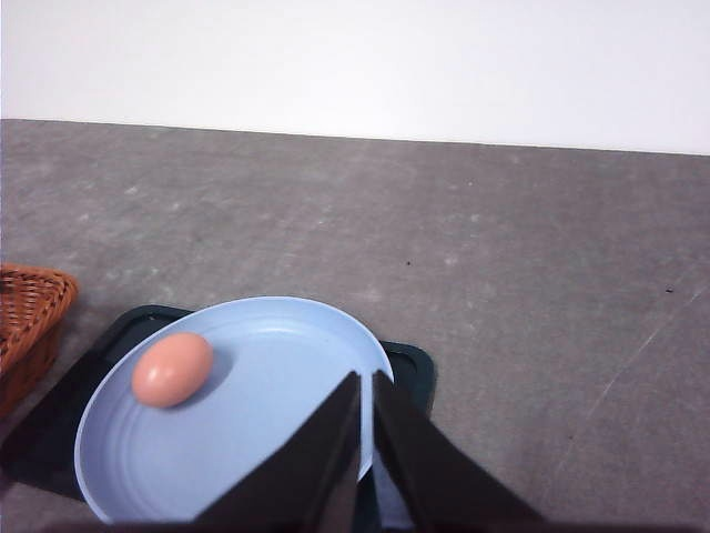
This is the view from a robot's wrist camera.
**Find the distance between the surface at (x=36, y=324) and the surface at (x=201, y=107).**
51.1 centimetres

**quick check: the surface at (x=509, y=302) or the surface at (x=201, y=107) closer to cam?**
the surface at (x=509, y=302)

**Is the surface at (x=36, y=324) less than 73 centimetres away from where the picture was taken? Write 1 for yes and 0 for no.**
1

**How much distance separates the camera from the surface at (x=611, y=364)?**
37.3 centimetres

**Say the depth of the surface at (x=229, y=248).**
52.2 centimetres

